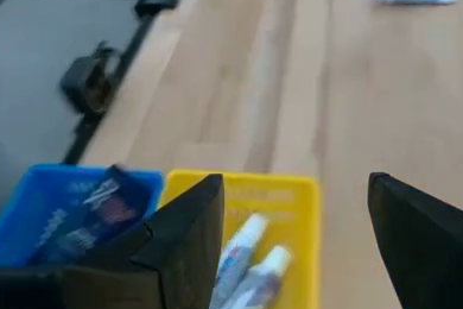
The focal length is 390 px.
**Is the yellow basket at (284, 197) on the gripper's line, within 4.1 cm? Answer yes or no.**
No.

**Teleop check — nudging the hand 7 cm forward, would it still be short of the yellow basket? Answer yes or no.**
Yes.

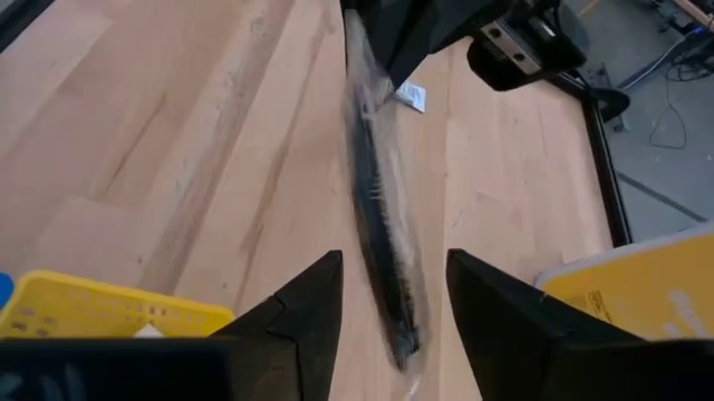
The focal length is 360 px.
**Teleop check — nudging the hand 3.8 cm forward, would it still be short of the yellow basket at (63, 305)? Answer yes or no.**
Yes.

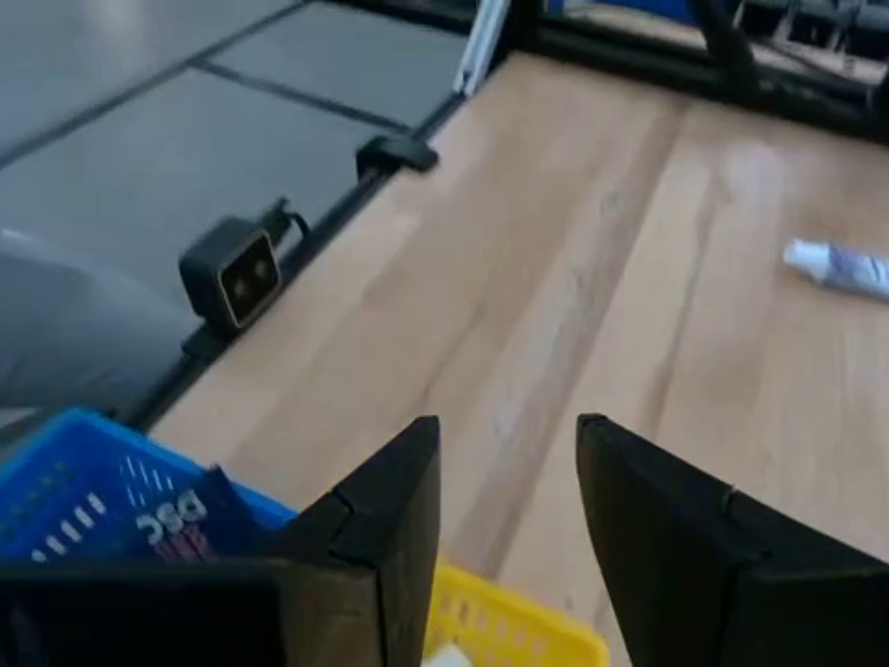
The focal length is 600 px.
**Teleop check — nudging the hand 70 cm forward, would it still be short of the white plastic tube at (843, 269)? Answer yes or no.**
No.

